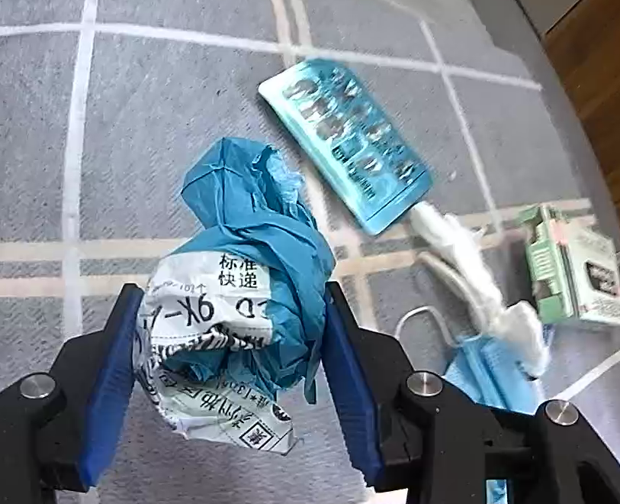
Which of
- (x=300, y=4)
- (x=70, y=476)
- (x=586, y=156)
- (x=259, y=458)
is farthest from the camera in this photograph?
(x=586, y=156)

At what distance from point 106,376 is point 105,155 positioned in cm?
13.2

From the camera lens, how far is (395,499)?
0.631 ft

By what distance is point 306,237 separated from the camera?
0.377 feet

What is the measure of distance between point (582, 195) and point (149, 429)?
0.366 m

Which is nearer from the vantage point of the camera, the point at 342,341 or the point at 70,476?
the point at 70,476

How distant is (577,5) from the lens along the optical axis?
667 mm

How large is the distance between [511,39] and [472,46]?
59.9 cm

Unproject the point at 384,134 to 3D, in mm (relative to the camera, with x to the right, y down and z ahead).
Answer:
(44, -65, 259)

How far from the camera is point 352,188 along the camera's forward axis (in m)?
0.234

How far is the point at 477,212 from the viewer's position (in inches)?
11.11

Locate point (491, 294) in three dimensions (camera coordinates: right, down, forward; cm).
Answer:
(9.7, 2.4, 23.7)

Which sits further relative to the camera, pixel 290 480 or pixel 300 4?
pixel 300 4

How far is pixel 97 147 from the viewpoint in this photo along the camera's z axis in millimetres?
183

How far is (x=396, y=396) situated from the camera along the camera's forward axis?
0.081 metres

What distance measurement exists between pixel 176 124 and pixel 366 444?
17.4cm

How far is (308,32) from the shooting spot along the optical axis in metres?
0.270
